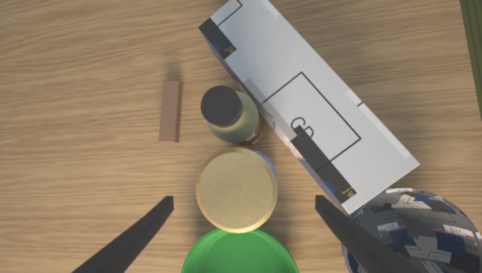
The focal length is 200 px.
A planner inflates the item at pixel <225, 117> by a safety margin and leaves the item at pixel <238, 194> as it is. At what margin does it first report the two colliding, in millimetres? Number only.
6
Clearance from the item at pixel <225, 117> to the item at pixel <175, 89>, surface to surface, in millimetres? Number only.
74
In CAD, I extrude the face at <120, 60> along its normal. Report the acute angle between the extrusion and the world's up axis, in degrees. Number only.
0
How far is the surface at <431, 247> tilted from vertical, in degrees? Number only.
35
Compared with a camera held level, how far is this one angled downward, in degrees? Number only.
79
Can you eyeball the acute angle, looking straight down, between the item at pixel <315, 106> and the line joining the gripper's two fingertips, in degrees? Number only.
53
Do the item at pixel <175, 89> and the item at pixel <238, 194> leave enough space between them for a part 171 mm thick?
no
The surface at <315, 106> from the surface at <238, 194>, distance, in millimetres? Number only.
114
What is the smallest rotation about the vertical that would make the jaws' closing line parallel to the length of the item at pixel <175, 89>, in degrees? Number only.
87
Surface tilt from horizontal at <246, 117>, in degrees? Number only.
67
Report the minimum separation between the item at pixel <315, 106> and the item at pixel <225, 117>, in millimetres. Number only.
5
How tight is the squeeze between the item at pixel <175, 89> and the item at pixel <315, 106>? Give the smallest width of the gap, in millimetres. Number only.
63
